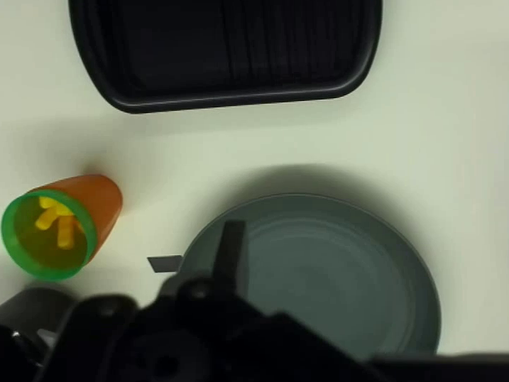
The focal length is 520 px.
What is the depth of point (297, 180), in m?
0.48
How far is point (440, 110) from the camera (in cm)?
44.4
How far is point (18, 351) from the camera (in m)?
0.57
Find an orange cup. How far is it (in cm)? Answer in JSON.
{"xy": [81, 208], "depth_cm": 42.1}
